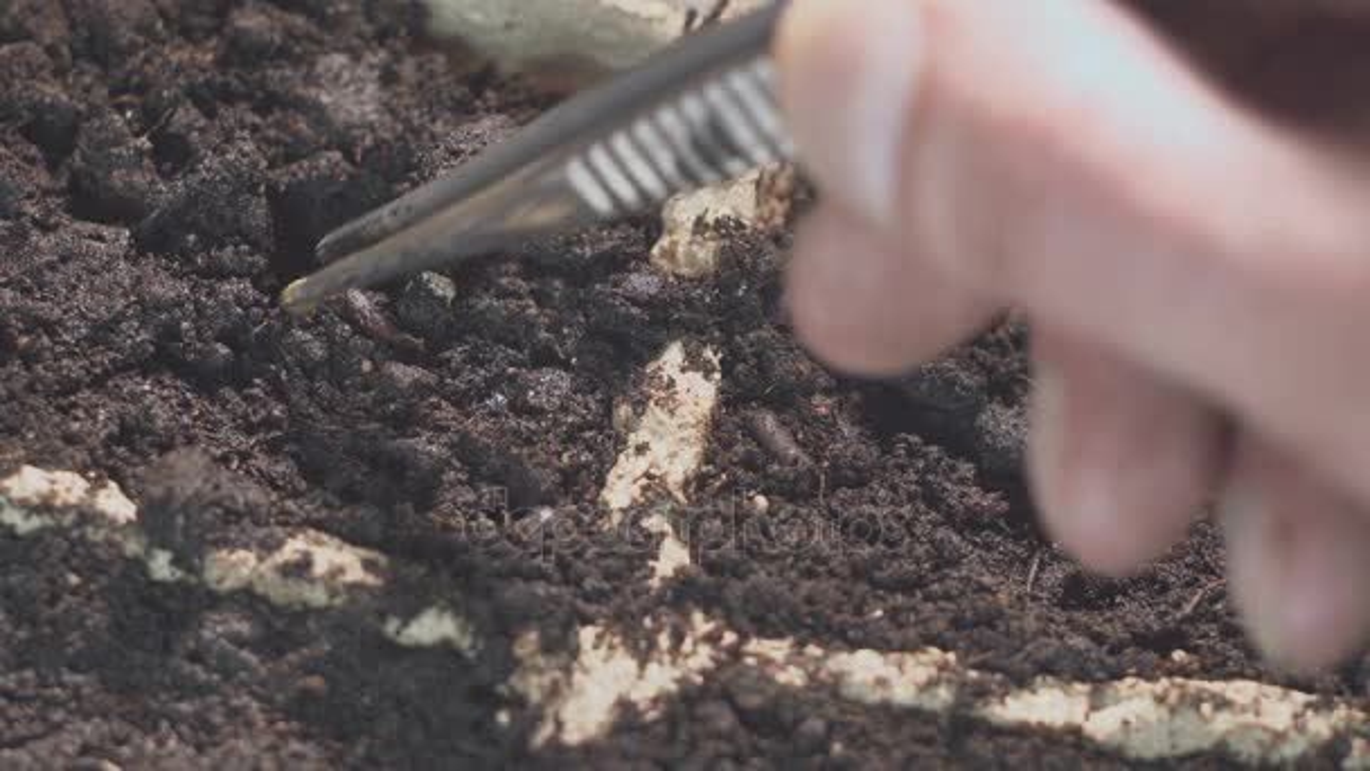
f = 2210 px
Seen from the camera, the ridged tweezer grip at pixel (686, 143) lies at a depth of 8.9 inches.
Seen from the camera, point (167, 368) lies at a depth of 11.4 inches.
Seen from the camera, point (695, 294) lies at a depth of 11.4 inches.
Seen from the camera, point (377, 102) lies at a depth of 11.7 inches.
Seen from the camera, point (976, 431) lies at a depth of 11.4 inches.
